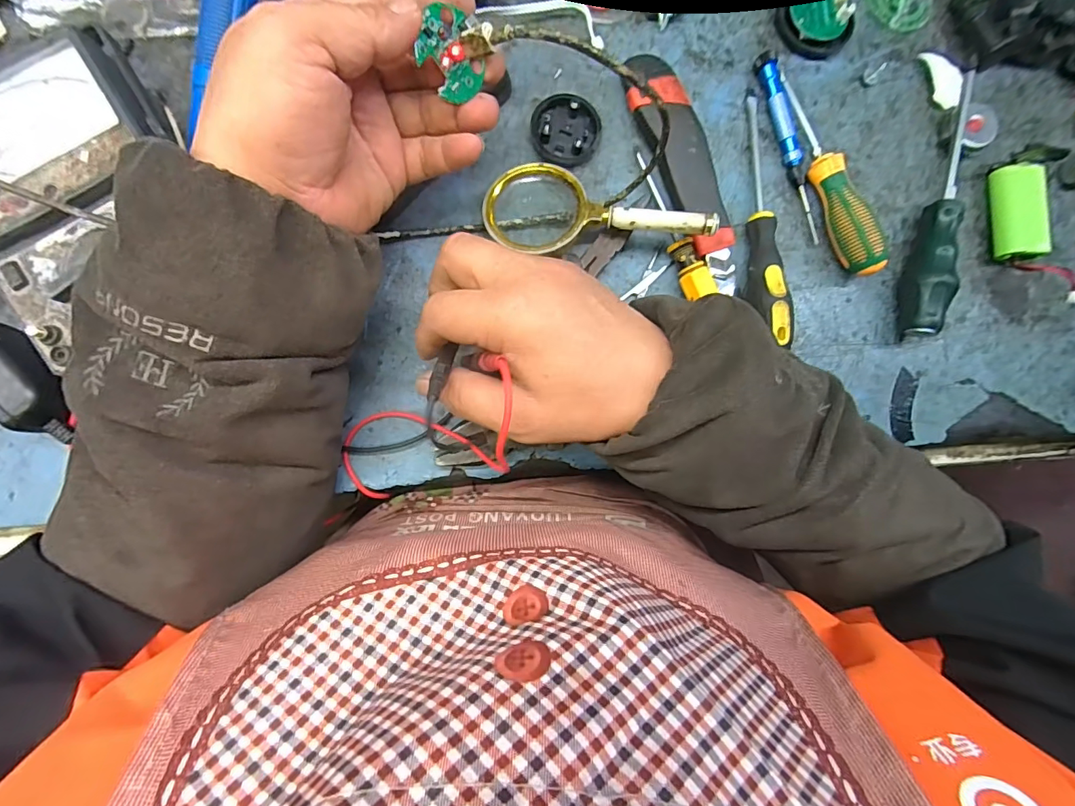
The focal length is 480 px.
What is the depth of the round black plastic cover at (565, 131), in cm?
33.4
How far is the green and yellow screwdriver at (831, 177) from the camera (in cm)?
34.2
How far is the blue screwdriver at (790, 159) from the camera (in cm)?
34.8
